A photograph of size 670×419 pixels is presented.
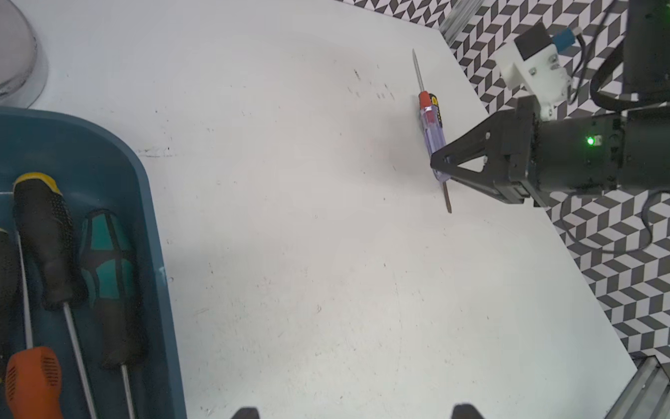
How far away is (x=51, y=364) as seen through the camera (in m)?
0.190

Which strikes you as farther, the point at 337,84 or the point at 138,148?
the point at 337,84

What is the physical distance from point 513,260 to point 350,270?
0.286 metres

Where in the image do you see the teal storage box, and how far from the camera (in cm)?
(149, 213), 21.0 cm

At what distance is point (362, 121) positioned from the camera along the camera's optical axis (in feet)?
1.551

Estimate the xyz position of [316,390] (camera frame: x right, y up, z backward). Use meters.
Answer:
(-0.015, -0.142, -0.272)

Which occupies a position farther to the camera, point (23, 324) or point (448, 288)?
point (448, 288)

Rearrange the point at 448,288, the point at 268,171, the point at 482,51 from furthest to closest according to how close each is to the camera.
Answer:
the point at 482,51
the point at 448,288
the point at 268,171

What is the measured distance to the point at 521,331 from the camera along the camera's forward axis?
426 mm

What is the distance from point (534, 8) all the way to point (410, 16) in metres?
0.235

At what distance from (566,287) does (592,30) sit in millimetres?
422

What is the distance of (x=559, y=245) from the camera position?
0.579m

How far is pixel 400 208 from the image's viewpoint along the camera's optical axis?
42.5 cm

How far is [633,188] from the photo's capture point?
24.2 cm

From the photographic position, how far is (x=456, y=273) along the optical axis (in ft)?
1.375

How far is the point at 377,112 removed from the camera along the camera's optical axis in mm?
500

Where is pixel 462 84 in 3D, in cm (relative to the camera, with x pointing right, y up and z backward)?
(26.4, 23.8, -69.5)

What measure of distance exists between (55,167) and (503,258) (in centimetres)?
51.0
